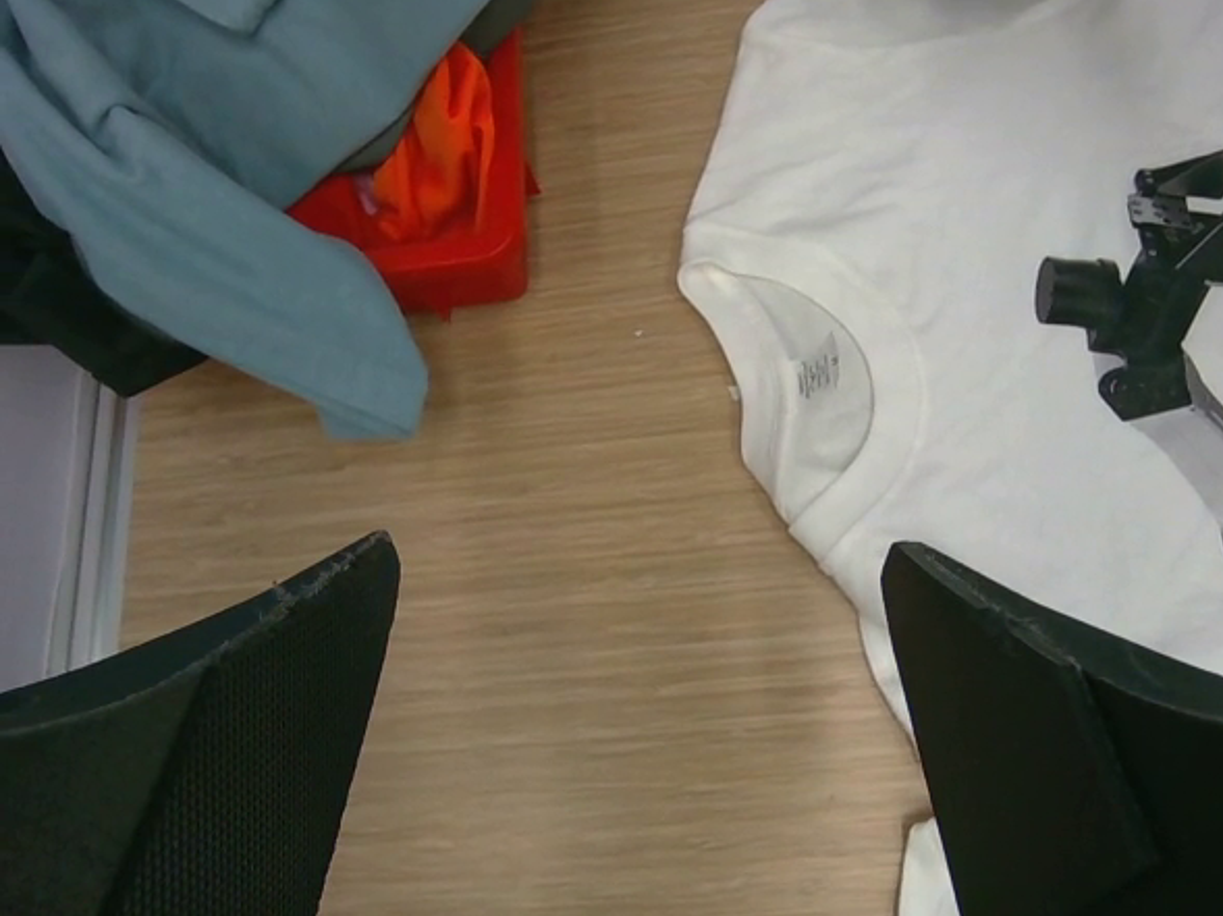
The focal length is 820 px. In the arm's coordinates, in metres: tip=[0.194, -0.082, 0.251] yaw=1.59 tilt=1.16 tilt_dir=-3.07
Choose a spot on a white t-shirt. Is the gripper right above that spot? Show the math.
White t-shirt: at (935, 131)
Spot straight below the gripper: (719, 640)
Offset right in the image: about 0.122 m
Offset up in the image: about 0.261 m
Image right, in the arm's axes = (cos(yaw), sin(yaw)) = (cos(1.59), sin(1.59)) = (-0.019, 1.000)
Image up, in the arm's axes = (-sin(yaw), cos(yaw)) = (-1.000, -0.019)
Move = offset right * image right + offset up * image up = 0.122 * (-0.019, 1.000) + 0.261 * (-1.000, -0.019) = (-0.263, 0.117) m
Goal = tip + move = (0.194, -0.082) + (-0.263, 0.117) = (-0.069, 0.035) m
Length of the move = sqrt((-0.263)^2 + 0.117^2) = 0.288 m
Lined up (within 0.02 m)? 0.288 >= 0.02, so no
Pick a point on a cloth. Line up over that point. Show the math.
Cloth: at (430, 183)
Spot straight below the gripper: (719, 640)
Offset right in the image: about -0.132 m
Offset up in the image: about 0.217 m
Image right, in the arm's axes = (cos(yaw), sin(yaw)) = (cos(1.59), sin(1.59)) = (-0.019, 1.000)
Image up, in the arm's axes = (-sin(yaw), cos(yaw)) = (-1.000, -0.019)
Move = offset right * image right + offset up * image up = -0.132 * (-0.019, 1.000) + 0.217 * (-1.000, -0.019) = (-0.214, -0.136) m
Goal = tip + move = (0.194, -0.082) + (-0.214, -0.136) = (-0.020, -0.218) m
Length of the move = sqrt((-0.214)^2 + (-0.136)^2) = 0.254 m
Lined up to begin with (within 0.02 m)? 0.254 >= 0.02, so no
